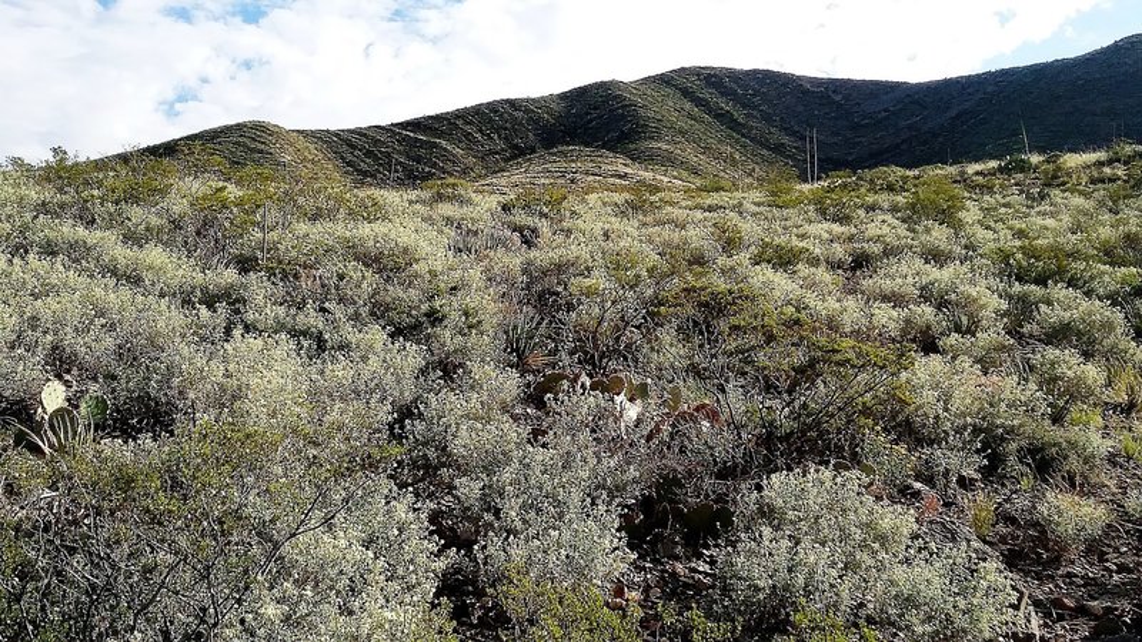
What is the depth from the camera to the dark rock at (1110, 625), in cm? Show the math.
Edge pixels: (1091, 628), (1125, 626)
Actual size across the line of sight ≈ 17.8 cm
Size in pixels = √((1125 - 1091)² + (628 - 626)²) = 34 px
Focal length ≈ 690 px
Depth = focal length · actual size / size in pixels = 690 · 17.8 / 34 = 361.2 cm
